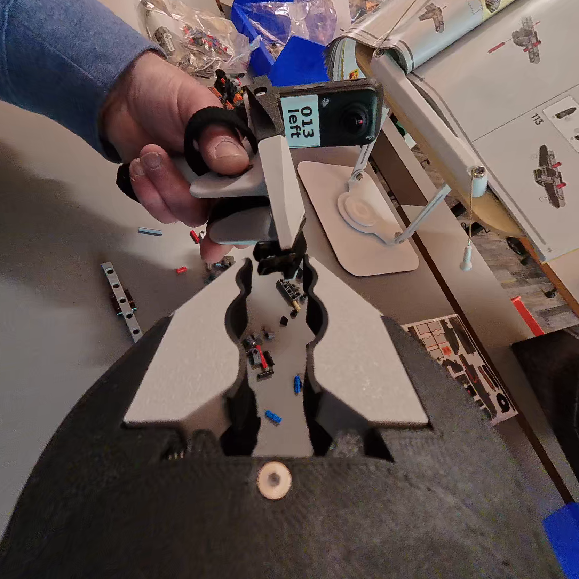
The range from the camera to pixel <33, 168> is 27.5 cm.
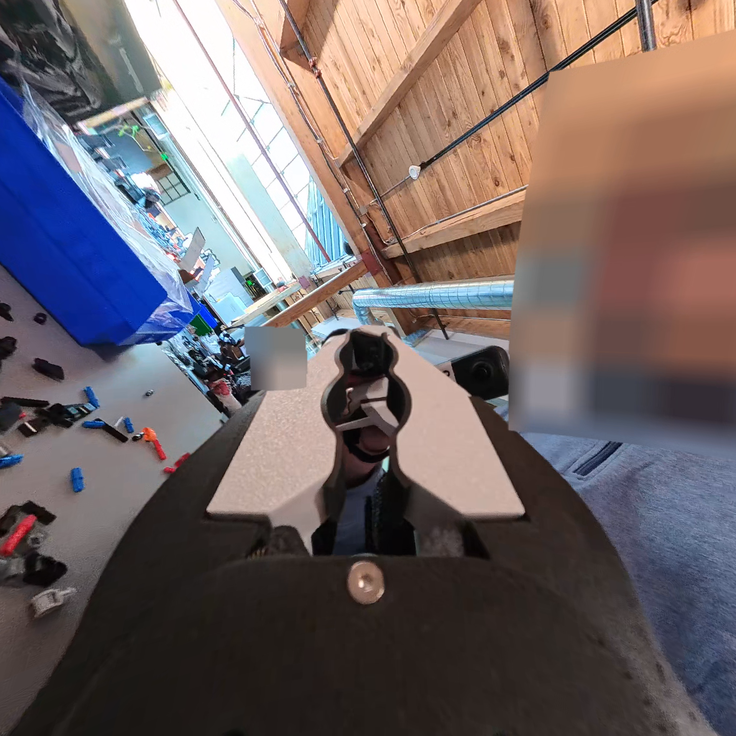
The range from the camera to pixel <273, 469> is 7.2 cm.
